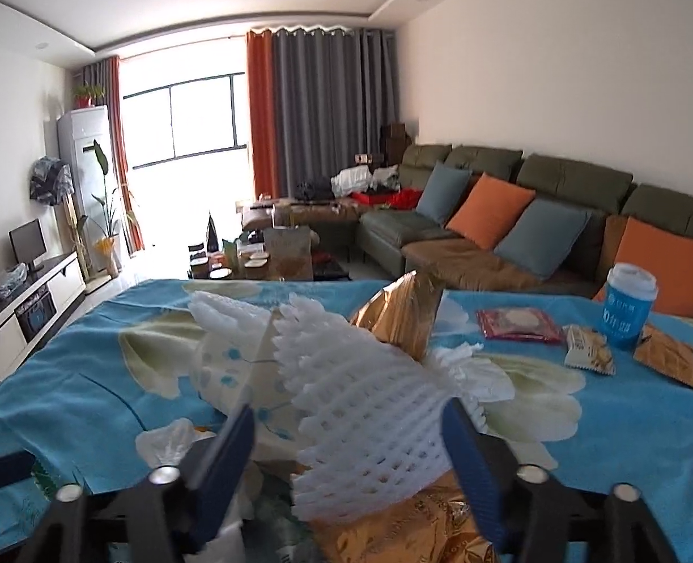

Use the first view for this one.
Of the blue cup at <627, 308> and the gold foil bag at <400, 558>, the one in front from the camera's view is the gold foil bag.
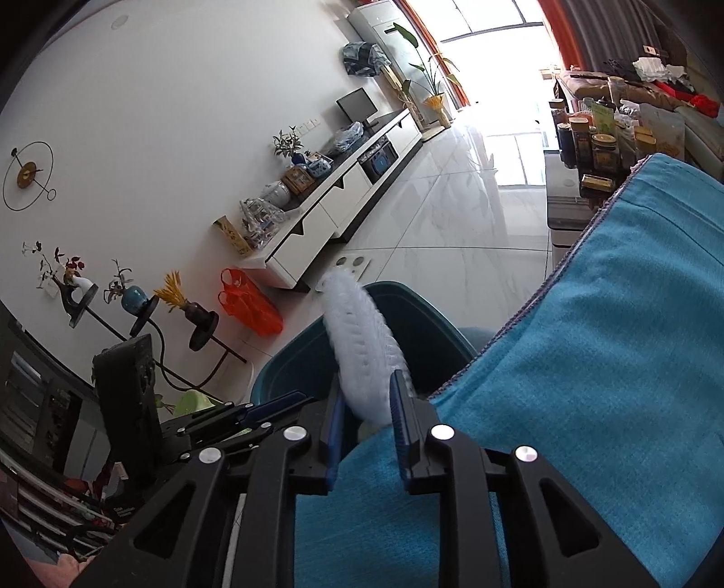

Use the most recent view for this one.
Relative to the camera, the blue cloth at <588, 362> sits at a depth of 86 mm.
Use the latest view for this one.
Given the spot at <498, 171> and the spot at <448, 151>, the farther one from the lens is the spot at <448, 151>.
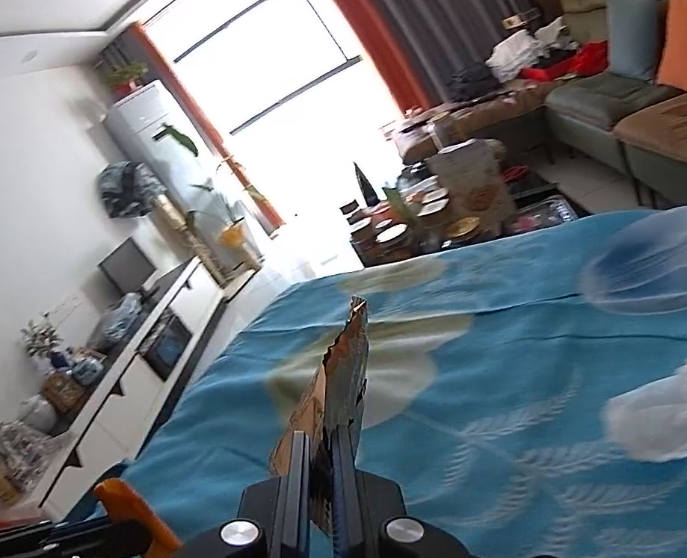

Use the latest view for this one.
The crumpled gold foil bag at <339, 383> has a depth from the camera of 133 mm.
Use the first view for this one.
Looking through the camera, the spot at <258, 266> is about 1033 mm away.
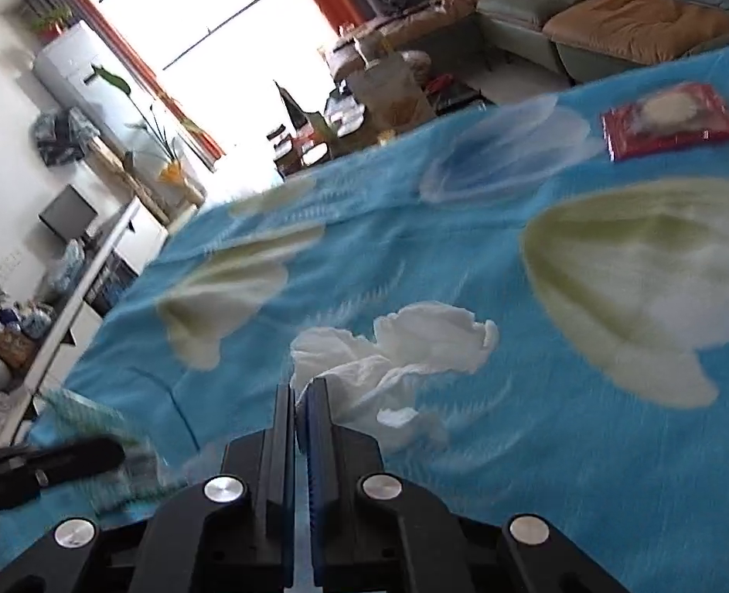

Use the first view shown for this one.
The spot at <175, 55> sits 2814 mm from the camera.
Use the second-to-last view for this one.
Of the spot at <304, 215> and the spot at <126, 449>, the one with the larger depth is the spot at <304, 215>.
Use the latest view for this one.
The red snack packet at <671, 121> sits 206 mm from the camera.
